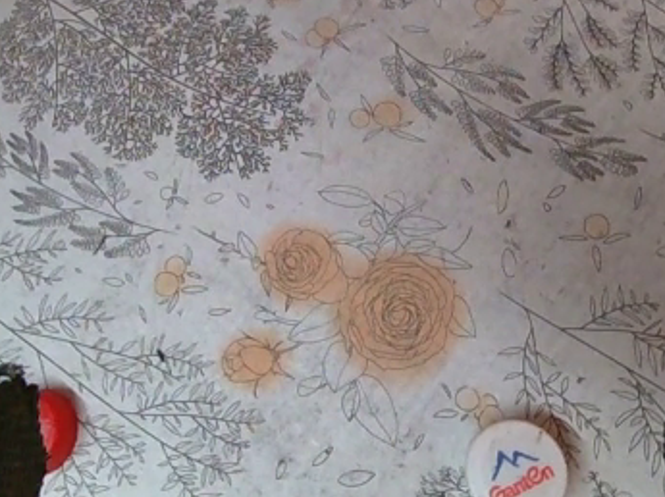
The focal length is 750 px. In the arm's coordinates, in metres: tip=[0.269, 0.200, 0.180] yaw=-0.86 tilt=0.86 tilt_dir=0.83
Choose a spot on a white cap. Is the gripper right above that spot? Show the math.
White cap: pixel (517, 472)
Spot straight below the gripper: (429, 447)
Error right in the image ≈ 0.027 m
Error up in the image ≈ -0.009 m
Image right, in the arm's axes = (cos(yaw), sin(yaw)) = (cos(-0.86), sin(-0.86)) = (0.652, -0.758)
Image up, in the arm's axes = (-sin(yaw), cos(yaw)) = (0.758, 0.652)
Move = error right × image right + error up × image up = 0.027 × (0.652, -0.758) + (-0.009) × (0.758, 0.652) = (0.011, -0.026) m
Target = tip + move = (0.269, 0.200) + (0.011, -0.026) = (0.280, 0.174) m
Length of the move = √(0.011² + (-0.026)²) = 0.028 m
Lined up (within 0.02 m)? 0.028 ≥ 0.02, so no
